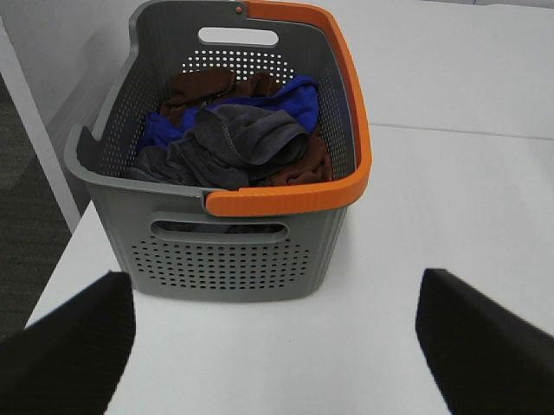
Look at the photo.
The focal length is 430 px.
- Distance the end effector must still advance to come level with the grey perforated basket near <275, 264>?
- Estimated 263 mm.
